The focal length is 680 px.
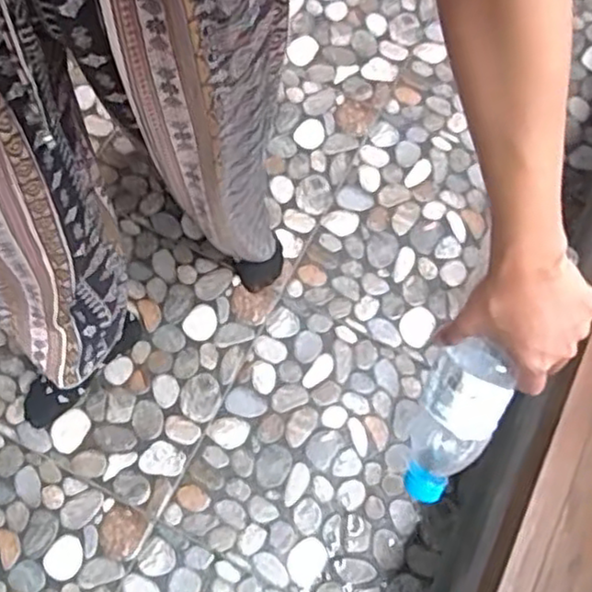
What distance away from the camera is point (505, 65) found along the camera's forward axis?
35.8cm

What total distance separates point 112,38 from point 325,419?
689 millimetres

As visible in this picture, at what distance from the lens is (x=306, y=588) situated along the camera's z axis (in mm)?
945

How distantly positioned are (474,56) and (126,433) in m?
0.795

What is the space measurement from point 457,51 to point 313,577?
2.581 ft

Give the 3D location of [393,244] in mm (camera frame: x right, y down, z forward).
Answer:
(157, -84, 1151)

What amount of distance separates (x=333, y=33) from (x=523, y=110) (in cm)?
100.5

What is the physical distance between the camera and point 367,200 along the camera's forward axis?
1.177m

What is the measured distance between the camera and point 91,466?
976 millimetres

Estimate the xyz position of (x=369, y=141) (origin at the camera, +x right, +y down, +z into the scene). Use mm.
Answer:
(123, -273, 1220)

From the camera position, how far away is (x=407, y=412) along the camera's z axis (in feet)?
3.424

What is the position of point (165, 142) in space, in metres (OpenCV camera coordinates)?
(-0.126, -0.144, 0.634)

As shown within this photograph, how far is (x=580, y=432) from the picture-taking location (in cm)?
78.2

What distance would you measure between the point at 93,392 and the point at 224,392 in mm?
202

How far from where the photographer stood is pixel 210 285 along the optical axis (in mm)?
1094

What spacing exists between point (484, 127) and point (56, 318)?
68.0cm

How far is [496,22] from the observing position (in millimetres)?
340

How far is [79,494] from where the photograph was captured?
3.149ft
